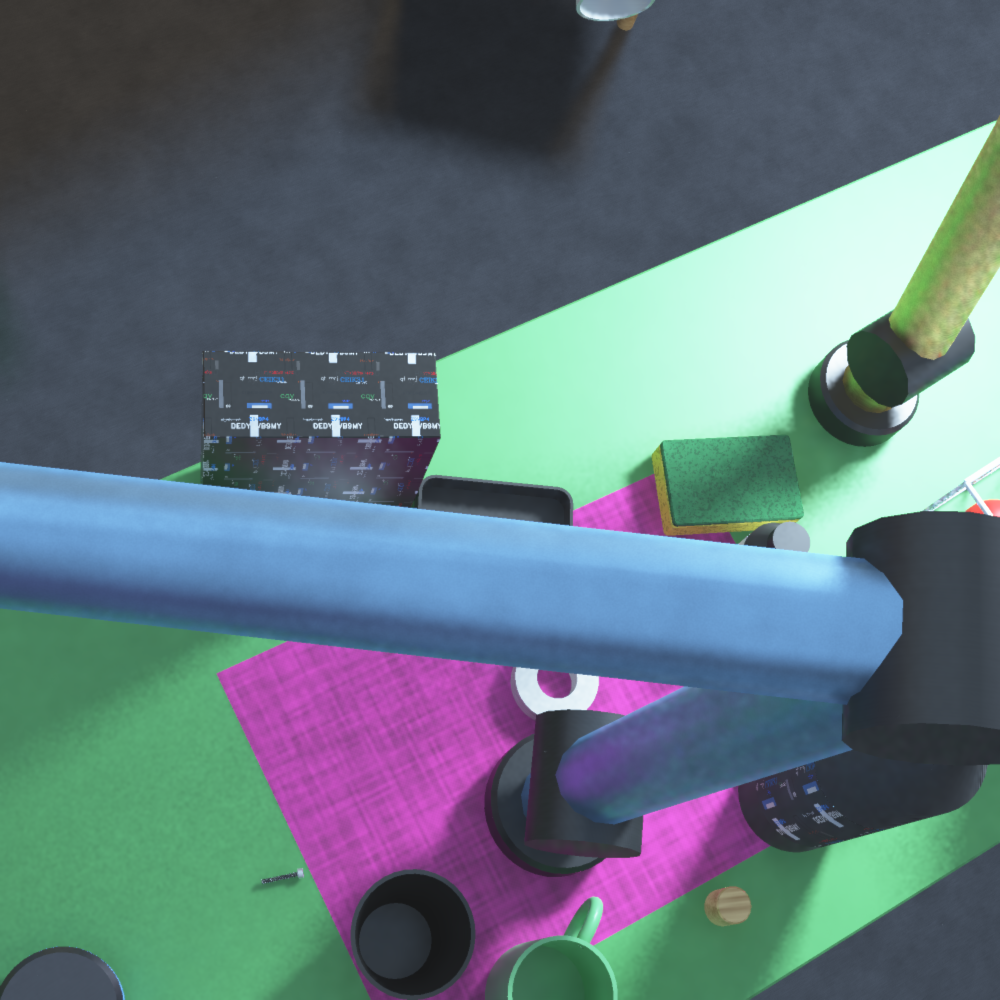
From where the picture was taken, the mug located at (556,965) is about 111.0 cm away.
The image puts point (444,911) at a depth of 105.9 cm.
The depth of the cylinder located at (727,906) is 112.2 cm.
Along the camera's viewing axis, the box located at (320,423) is 97.7 cm out.
From the camera's viewpoint, the farther of the cup located at (412,934) and point (30,90) is point (30,90).
